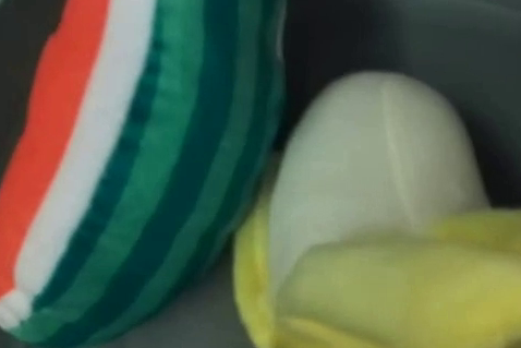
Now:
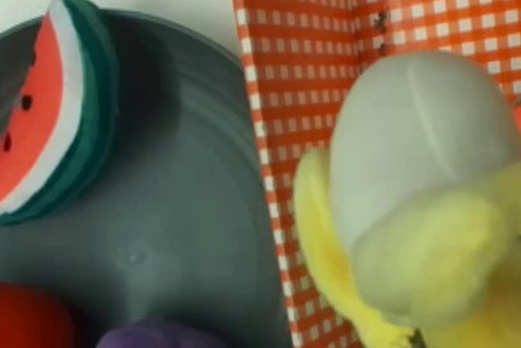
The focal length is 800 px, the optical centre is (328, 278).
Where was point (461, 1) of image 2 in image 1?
out of view
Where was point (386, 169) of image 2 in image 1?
moved
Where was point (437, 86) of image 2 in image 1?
moved
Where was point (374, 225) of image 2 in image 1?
moved
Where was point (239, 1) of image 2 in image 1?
out of view
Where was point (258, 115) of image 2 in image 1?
out of view
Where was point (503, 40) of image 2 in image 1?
out of view
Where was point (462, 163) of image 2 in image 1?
moved
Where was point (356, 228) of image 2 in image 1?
moved
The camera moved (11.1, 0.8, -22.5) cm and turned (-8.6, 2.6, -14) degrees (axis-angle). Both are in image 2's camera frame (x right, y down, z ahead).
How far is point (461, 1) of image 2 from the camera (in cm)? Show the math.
Same point in image 1: out of view, so can't triangulate
Depth ~ 37.2 cm
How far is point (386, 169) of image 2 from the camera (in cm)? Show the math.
Same point in image 1: it moved, so can't triangulate
Depth ~ 15.8 cm
